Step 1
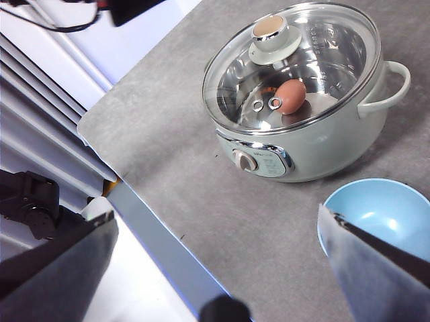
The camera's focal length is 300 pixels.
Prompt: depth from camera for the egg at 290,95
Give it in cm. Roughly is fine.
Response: 44 cm

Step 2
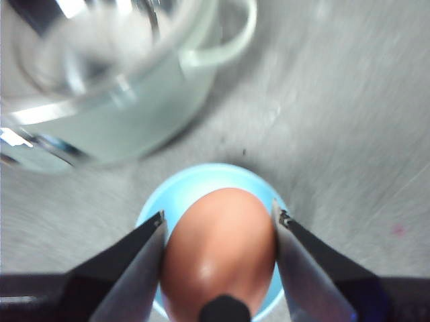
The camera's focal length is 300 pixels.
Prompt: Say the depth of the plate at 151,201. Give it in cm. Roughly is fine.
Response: 23 cm

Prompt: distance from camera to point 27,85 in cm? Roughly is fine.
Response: 27 cm

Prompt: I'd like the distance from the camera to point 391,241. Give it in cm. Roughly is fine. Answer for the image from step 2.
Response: 28 cm

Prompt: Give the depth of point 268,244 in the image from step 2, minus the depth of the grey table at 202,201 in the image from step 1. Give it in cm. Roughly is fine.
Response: -40 cm

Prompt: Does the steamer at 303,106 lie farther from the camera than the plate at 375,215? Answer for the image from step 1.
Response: yes

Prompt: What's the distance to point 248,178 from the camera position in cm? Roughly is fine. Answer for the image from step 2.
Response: 24 cm

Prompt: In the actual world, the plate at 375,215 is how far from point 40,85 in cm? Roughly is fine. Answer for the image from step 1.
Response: 148 cm

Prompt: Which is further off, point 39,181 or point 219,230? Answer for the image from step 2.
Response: point 39,181

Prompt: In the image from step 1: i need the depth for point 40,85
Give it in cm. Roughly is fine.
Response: 137 cm

